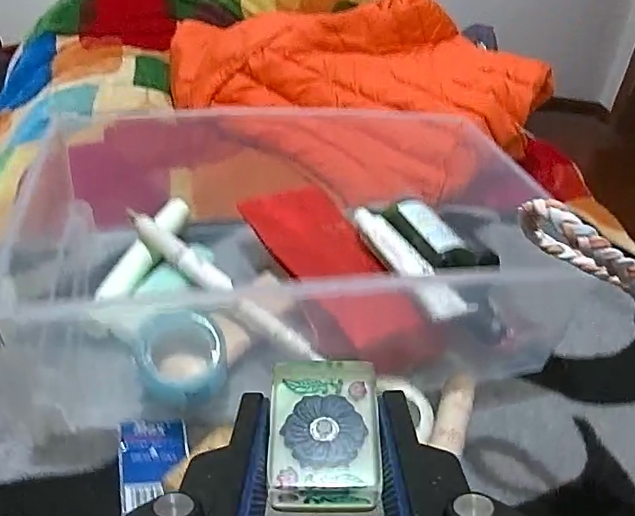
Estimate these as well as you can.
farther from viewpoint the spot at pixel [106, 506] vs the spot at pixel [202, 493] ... The spot at pixel [106, 506]
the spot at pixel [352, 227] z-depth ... 29 centimeters
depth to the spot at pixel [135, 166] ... 29 centimeters
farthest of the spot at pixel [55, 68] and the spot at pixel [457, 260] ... The spot at pixel [55, 68]
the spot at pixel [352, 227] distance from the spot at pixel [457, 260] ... 6 centimeters
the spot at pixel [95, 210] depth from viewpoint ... 30 centimeters
